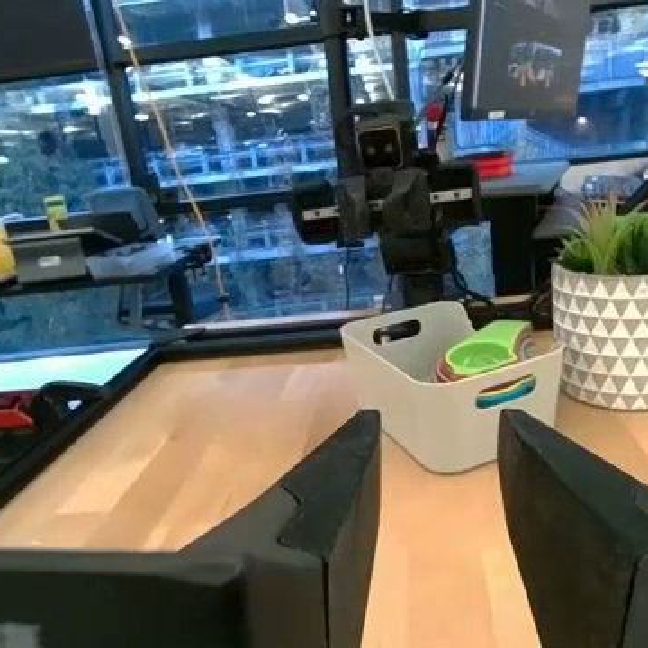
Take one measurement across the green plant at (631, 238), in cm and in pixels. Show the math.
Physical size ≈ 5.4 cm
Endpoints: (631, 213), (631, 274)
Apparent size = 274 - 213 = 61 px
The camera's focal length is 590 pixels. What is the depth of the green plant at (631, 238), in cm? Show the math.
Depth = focal length × physical size / apparent size = 590 × 5.4 / 61 = 52.2 cm
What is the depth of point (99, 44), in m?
3.110
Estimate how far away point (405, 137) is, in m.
0.581
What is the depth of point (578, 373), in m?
0.541
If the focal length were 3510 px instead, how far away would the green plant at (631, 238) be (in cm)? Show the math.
Depth = focal length × physical size / apparent size = 3510 × 5.4 / 61 = 310.7 cm
